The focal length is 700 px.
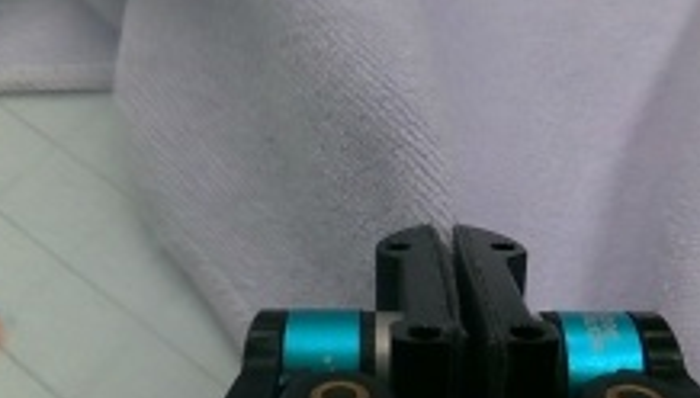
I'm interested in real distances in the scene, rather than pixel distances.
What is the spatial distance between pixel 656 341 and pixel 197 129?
9.0 cm

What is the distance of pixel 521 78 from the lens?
165 millimetres

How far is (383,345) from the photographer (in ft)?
0.26

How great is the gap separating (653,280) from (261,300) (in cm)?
6.6

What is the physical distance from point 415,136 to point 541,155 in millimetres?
55

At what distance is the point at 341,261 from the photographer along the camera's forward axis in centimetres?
11.6

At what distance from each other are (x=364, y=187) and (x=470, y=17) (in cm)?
8.2

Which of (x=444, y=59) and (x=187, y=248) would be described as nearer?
(x=187, y=248)

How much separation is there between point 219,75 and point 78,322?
0.178ft

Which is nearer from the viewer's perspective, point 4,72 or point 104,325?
point 104,325

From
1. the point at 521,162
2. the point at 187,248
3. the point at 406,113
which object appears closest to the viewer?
the point at 406,113

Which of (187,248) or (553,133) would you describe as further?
(553,133)

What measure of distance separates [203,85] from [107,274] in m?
0.04

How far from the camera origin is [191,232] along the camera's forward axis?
0.13 metres

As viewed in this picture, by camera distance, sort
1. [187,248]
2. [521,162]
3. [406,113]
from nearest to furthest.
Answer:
1. [406,113]
2. [187,248]
3. [521,162]

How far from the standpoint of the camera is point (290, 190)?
0.12 m

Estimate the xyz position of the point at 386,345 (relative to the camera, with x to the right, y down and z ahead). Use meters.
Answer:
(0.004, 0.017, 0.080)

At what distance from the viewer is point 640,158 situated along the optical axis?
14.5 centimetres

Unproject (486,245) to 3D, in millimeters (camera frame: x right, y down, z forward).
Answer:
(19, 7, 98)

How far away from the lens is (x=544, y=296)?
0.397ft

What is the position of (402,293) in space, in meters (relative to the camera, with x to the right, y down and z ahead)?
(0.007, 0.012, 0.087)

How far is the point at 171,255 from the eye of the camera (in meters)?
0.14

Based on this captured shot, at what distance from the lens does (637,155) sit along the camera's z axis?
14.6 cm
